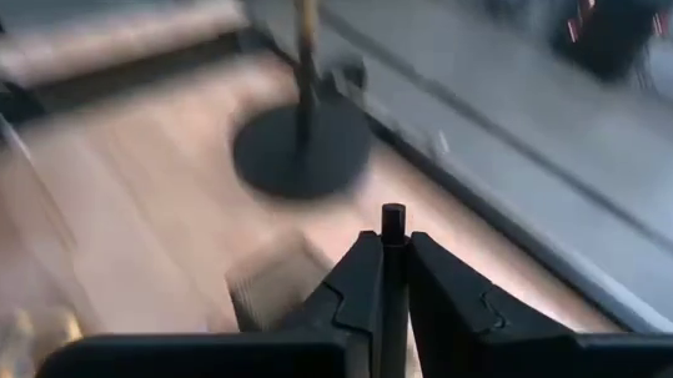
Question: distance camera pixel [566, 80]
Use m. No need to be exact. Just the number.
Answer: 2.4

Question: Could you check if pixel [234, 156] is closer to the camera than 0.87m?
Answer: yes

Question: please estimate depth for pixel [438, 111]
Use m. No need to be exact. Just the number.
Answer: 2.0

